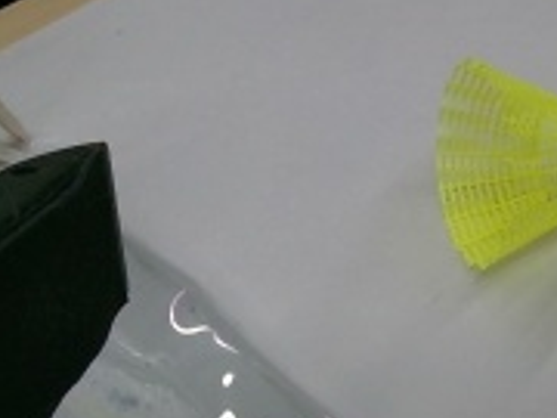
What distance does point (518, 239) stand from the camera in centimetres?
21.1

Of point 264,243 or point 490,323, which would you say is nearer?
point 490,323

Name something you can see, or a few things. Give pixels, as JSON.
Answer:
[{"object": "shuttlecock", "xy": [543, 162]}]

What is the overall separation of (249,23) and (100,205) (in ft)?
0.908

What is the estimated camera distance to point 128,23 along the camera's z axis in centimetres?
38.1

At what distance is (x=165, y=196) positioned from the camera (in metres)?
0.272

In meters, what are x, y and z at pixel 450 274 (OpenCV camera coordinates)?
(0.055, 0.021, 0.212)

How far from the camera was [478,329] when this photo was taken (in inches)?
7.71

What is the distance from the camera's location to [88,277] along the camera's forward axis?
0.088 m

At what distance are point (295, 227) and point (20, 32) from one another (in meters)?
0.267

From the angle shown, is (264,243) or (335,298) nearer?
(335,298)

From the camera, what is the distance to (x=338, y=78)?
0.300m

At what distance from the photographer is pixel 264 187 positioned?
10.32 inches

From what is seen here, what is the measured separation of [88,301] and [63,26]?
338 mm

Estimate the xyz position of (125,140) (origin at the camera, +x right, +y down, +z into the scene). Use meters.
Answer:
(-0.064, -0.030, 0.304)

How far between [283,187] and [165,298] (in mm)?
59

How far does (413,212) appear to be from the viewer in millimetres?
235

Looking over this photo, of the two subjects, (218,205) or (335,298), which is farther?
(218,205)
